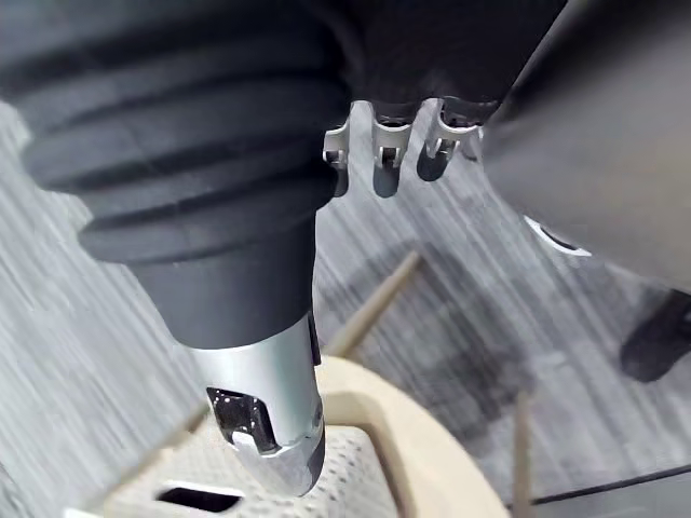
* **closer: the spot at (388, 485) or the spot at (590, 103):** spot at (590, 103)
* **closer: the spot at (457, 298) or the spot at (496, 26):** spot at (496, 26)
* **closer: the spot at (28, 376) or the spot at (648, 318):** spot at (648, 318)
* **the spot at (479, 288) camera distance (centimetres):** 60.3
